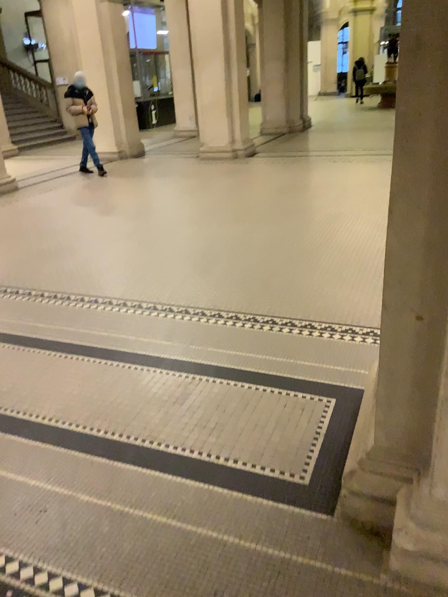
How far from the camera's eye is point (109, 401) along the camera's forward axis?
99.3 inches

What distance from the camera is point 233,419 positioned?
2316 mm

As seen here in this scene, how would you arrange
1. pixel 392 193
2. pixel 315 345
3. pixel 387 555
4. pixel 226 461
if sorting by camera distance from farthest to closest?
pixel 315 345 → pixel 226 461 → pixel 387 555 → pixel 392 193

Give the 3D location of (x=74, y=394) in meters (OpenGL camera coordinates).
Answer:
(-0.78, -0.54, -2.60)

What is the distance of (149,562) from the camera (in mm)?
1646

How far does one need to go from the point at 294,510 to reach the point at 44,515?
93cm

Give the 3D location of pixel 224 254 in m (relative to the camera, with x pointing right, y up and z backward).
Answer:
(0.01, 0.34, -4.47)

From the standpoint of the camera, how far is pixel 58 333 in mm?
3275

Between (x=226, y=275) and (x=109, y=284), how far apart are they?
0.94 meters

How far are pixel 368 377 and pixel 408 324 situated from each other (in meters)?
1.05

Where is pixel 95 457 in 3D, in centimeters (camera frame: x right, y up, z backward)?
(-55, -71, -214)

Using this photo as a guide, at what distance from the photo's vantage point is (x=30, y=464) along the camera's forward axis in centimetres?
213

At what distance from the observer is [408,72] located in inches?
48.4

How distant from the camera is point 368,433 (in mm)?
1779

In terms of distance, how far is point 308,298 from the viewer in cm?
349

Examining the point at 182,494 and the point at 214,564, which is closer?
the point at 214,564

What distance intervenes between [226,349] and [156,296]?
99cm

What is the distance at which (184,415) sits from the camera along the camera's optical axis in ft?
7.78

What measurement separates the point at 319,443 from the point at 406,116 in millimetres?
1389

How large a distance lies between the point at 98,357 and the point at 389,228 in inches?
80.5

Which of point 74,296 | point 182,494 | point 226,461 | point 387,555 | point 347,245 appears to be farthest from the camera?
point 347,245

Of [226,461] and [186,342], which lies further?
[186,342]

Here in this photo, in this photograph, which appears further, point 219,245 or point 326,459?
point 219,245
